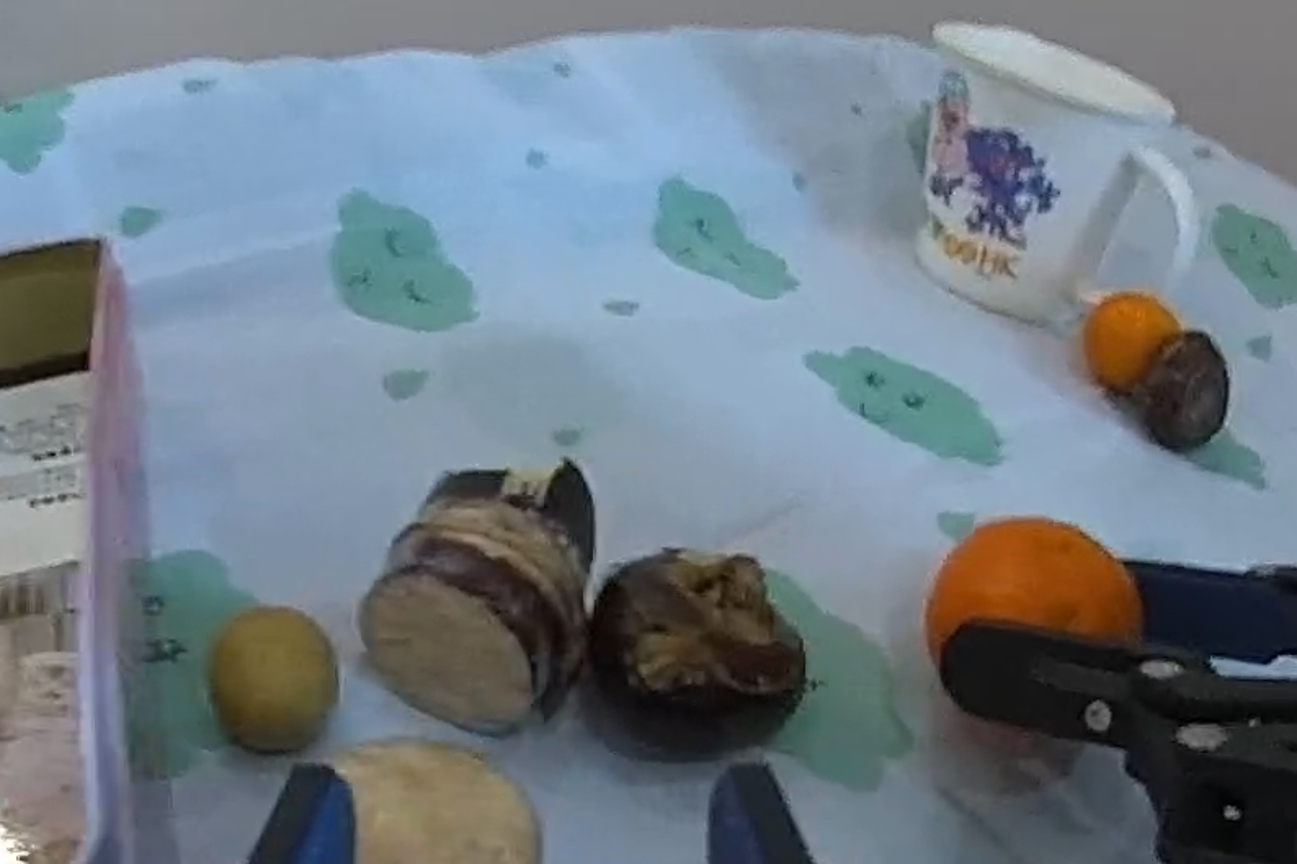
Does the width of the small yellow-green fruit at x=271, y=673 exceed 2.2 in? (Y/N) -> N
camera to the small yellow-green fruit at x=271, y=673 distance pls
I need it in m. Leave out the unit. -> 0.18
